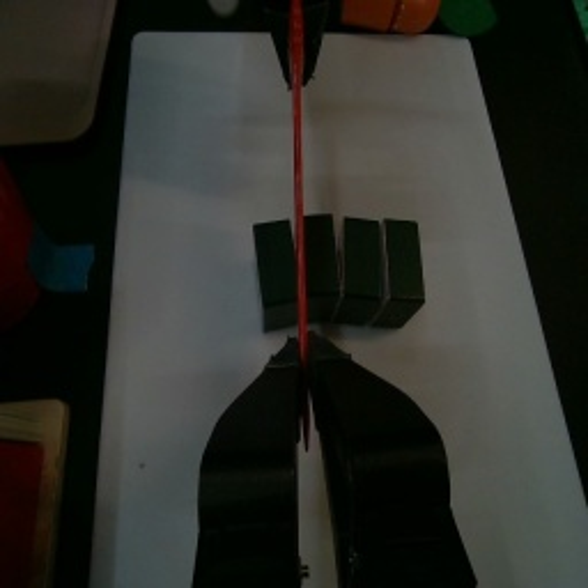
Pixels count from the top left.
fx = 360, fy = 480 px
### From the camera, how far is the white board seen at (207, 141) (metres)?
0.240 m.

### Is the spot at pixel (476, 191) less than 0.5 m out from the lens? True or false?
True.

